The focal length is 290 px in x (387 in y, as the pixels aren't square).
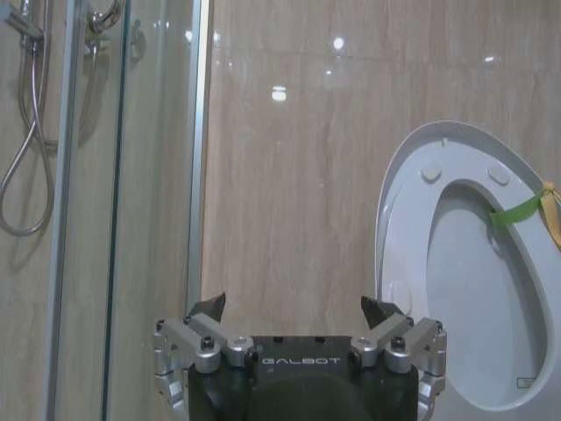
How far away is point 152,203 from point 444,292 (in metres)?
0.605

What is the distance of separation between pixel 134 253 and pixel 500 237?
2.341 feet

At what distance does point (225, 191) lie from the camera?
0.845 metres

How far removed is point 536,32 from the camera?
887 mm

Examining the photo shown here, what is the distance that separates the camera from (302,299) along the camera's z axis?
82.5 cm

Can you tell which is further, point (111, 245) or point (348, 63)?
point (348, 63)

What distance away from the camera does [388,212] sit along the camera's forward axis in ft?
1.790

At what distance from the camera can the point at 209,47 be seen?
32.59 inches

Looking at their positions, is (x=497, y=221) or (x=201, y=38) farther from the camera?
(x=201, y=38)

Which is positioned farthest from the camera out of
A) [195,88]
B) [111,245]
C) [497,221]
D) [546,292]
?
[195,88]

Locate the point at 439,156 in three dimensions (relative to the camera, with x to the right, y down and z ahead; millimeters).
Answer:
(331, -90, 593)

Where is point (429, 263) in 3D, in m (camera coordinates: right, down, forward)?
(0.295, 0.075, 0.563)

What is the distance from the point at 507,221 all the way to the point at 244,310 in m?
0.641

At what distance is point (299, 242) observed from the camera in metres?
0.839

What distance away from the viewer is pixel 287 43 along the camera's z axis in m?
0.860

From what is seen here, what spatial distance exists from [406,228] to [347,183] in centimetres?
33.5

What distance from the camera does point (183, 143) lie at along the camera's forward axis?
31.06 inches

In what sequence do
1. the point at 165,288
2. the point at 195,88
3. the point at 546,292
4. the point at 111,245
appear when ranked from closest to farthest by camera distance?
the point at 111,245 < the point at 546,292 < the point at 165,288 < the point at 195,88

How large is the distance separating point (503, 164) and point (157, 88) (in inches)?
29.22

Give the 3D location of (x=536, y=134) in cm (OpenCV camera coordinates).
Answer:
(78.0, -18.1, 86.2)

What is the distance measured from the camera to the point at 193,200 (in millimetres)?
808

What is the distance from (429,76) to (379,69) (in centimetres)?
15.8

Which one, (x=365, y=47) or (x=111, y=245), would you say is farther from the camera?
(x=365, y=47)
